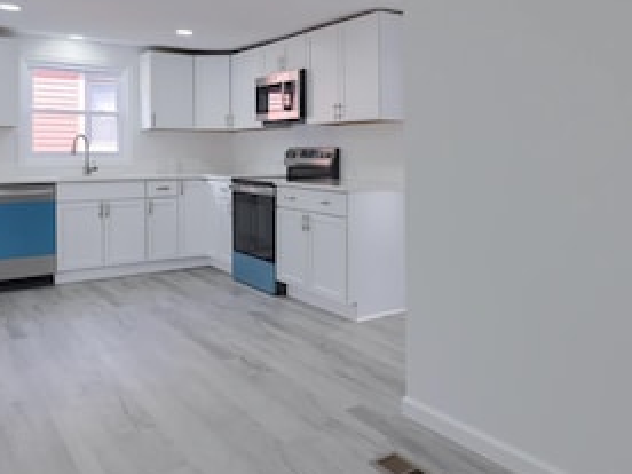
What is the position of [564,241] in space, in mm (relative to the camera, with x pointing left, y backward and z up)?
(-880, -2034, -6)

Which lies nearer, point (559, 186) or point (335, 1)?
point (559, 186)

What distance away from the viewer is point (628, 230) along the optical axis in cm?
185

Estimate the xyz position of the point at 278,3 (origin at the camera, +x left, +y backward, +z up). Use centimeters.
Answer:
(27, -410, 173)

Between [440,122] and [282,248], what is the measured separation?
8.50 ft

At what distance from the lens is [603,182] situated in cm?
189

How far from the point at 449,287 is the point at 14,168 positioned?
4.74 m

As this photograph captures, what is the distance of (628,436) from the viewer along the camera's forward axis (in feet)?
6.34

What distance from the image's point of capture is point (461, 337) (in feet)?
8.15

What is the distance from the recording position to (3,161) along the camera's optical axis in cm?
558

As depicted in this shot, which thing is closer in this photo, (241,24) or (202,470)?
(202,470)

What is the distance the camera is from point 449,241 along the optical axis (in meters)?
2.48

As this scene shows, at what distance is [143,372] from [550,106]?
251 cm

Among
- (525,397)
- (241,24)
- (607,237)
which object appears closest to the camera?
(607,237)

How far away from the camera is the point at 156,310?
15.0ft

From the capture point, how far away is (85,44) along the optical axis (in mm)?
5740

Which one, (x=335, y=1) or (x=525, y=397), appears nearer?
(x=525, y=397)

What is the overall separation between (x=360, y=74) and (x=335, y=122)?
0.52 metres

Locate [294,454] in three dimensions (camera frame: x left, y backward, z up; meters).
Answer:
(0.08, -2.45, -0.84)

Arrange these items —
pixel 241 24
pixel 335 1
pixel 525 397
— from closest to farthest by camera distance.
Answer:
pixel 525 397 < pixel 335 1 < pixel 241 24

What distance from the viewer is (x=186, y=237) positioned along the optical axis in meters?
5.97

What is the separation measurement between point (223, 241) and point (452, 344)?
3633 millimetres

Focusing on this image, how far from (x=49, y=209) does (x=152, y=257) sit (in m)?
1.05
